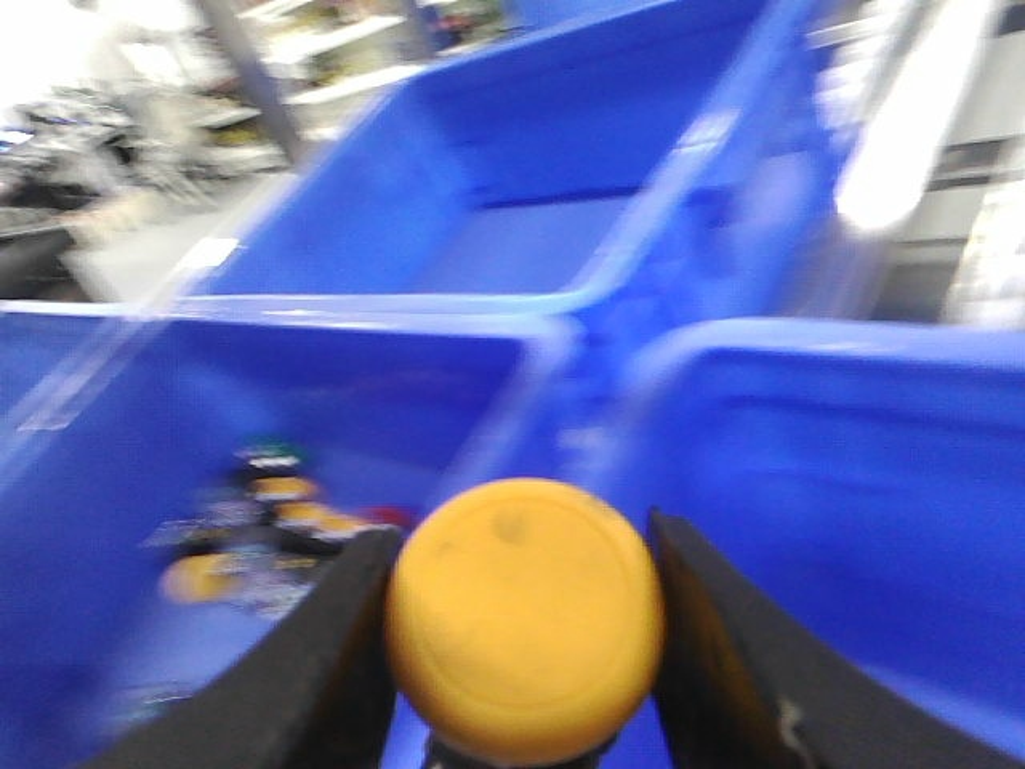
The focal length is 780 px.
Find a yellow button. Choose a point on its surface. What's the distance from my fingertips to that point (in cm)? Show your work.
Where the fingertips would meet: at (523, 580), depth ≈ 11.7 cm
Yellow button: at (524, 624), depth ≈ 9.5 cm
Ahead = object depth - fingertip depth = 9.5 - 11.7 = -2.2 cm
Right of the fingertips ≈ 0.0 cm
Down from the fingertips ≈ -0.1 cm
Straight-line distance = √(ahead² + right² + down²) = √((-2.2)² + 0.0² + (-0.1)²) = 2.2 cm
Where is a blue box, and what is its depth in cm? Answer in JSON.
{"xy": [841, 455], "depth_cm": 30.3}
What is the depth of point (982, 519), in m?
0.292
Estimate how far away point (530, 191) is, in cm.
74.9
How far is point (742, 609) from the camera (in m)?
0.086
